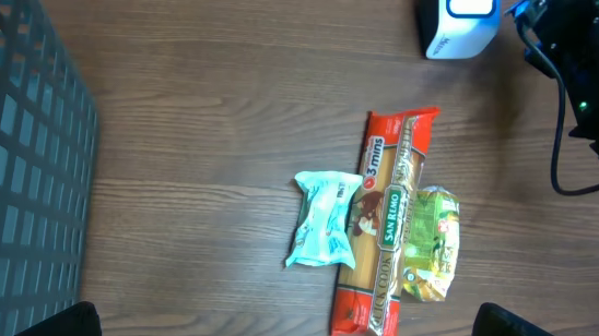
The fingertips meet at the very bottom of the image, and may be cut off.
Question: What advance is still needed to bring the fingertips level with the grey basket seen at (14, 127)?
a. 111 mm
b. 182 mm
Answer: b

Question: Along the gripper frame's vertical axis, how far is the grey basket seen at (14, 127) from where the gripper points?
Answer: up by 5 mm

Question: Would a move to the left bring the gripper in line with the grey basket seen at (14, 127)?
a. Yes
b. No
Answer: a

